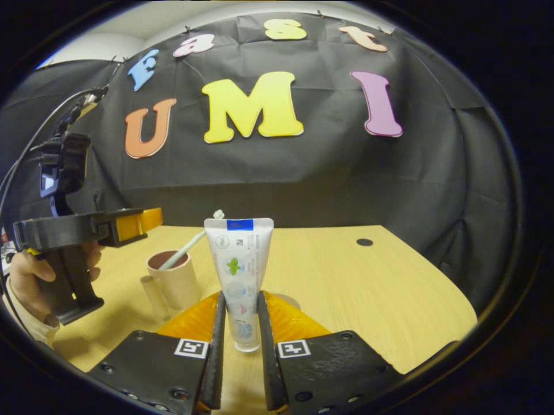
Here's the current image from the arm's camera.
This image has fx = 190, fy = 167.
Operator: Report the depth value at the cup at column 175, row 282.
Robot: 21.6 centimeters
Operator: Report the depth value at the point at column 313, row 154.
Robot: 56.6 centimeters
Operator: Report the depth value at the white toothpaste tube at column 238, row 259.
Robot: 11.0 centimeters
Operator: Report the depth value at the point at column 103, row 272.
Robot: 27.1 centimeters
Operator: Report the depth value at the point at column 401, row 197.
Robot: 55.5 centimeters
Operator: Report the depth value at the point at column 163, row 295.
Robot: 21.4 centimeters
Operator: what is distance of the point at column 192, row 293 to the camera
Robot: 24.2 centimeters
Operator: Tell me the distance from the camera to the point at column 160, row 113.
Robot: 59.8 centimeters
